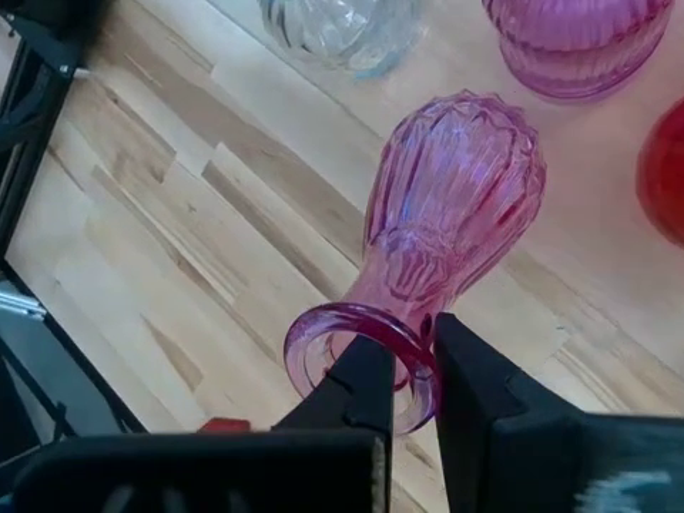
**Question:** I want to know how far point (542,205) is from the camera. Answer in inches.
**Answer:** 8.5

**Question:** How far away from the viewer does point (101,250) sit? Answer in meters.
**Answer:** 0.581

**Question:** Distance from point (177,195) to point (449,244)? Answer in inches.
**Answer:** 17.4

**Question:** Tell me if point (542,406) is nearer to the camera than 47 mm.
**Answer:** No

